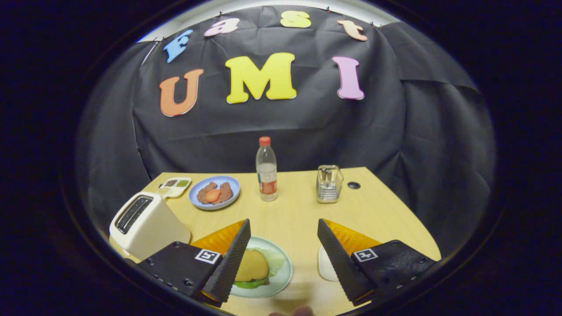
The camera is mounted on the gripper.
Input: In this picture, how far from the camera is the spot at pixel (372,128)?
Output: ~72 centimetres
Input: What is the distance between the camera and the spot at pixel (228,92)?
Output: ~62 centimetres
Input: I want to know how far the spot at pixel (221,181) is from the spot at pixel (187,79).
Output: ~71 centimetres
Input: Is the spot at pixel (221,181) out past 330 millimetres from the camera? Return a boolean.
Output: true
